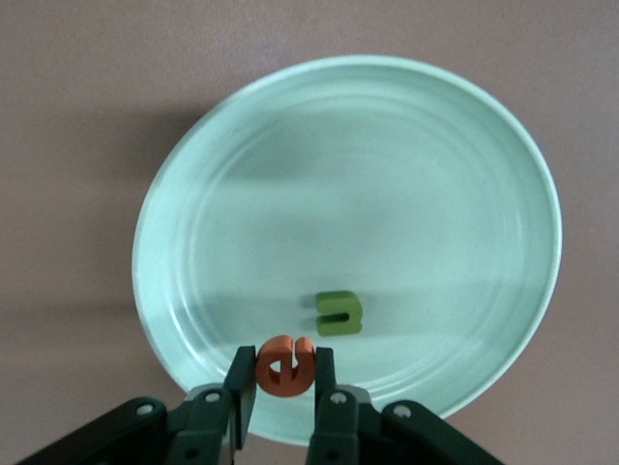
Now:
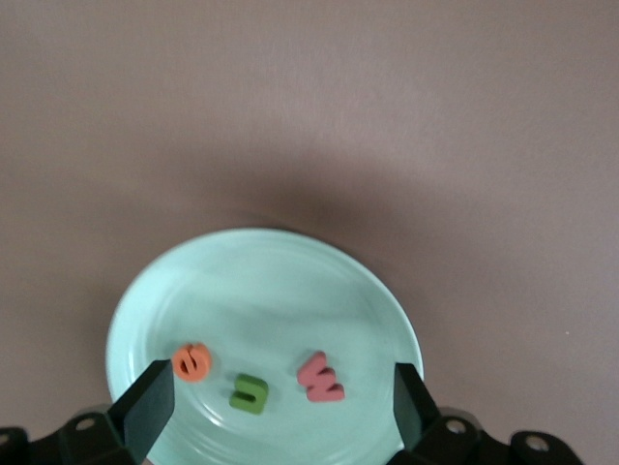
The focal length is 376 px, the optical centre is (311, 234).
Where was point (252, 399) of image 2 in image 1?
[345, 317]
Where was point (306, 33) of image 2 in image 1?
out of view
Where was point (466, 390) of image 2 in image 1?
[595, 206]
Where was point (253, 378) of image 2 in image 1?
[335, 292]
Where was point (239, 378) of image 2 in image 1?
[319, 299]
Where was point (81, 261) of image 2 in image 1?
[60, 233]
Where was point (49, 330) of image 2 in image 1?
[64, 337]
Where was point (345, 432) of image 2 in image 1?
[467, 312]
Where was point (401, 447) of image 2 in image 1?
[548, 297]
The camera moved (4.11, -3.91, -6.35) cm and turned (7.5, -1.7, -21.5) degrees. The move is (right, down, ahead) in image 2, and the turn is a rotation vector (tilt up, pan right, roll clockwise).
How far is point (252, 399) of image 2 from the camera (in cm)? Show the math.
Same point in image 1: (345, 317)
Lens distortion: small
Corrected for the turn = (345, 317) rotated by (-7.5, 1.7, 21.5) degrees = (314, 379)
Shift in x = 314 - 252 = 62 px
Pixels from centre = 314 - 311 = 3 px
Depth = (focal length × move right - pixels from centre × move ahead) / shift = (376 × 4.11 - 3 × (-6.35)) / 62 = (1545.36 - (-19.05)) / 62 = 1564.41 / 62 = 25.2 cm
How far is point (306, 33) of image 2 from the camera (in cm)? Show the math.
Same point in image 1: out of view, so can't triangulate
Depth by eye ≈ 20.9 cm
